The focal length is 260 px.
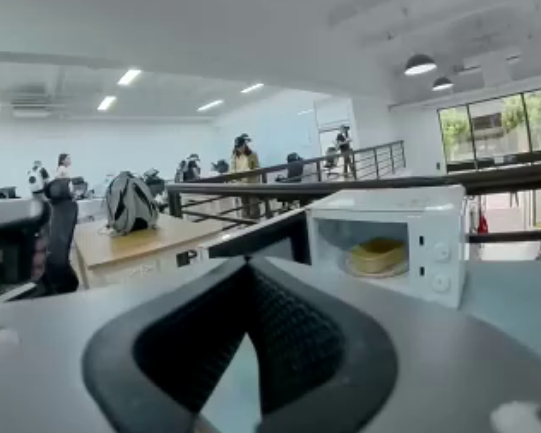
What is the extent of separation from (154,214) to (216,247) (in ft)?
4.900

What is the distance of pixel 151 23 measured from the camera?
1.937 m

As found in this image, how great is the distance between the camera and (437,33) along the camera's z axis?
4.347 metres

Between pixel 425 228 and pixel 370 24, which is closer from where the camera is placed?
pixel 425 228

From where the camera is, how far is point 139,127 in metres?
4.954

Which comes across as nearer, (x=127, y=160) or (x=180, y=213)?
(x=180, y=213)

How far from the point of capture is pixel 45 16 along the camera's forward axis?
1.244 meters

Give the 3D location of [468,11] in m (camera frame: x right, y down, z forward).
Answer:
(3.961, -3.530, 3.262)

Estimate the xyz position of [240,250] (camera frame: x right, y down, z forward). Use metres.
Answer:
(-0.072, 0.084, 0.648)

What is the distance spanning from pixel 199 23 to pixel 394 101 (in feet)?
17.543

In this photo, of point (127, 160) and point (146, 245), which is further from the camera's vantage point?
point (127, 160)

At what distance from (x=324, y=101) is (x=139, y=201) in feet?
15.251

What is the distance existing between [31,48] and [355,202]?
2516 mm

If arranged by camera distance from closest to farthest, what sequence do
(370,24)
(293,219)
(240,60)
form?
(293,219), (240,60), (370,24)

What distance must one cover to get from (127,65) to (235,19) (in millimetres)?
1627

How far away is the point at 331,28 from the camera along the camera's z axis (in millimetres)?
4064

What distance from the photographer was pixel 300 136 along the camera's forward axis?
17.452ft

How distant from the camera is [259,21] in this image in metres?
2.915

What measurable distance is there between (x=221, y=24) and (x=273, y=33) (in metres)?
0.958

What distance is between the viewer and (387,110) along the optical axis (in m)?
5.921

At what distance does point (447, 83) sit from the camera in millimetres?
5088

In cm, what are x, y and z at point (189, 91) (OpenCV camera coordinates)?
(-180.0, -267.2, 502.7)

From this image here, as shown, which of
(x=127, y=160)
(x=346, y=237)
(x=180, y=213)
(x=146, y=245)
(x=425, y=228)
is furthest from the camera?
(x=127, y=160)
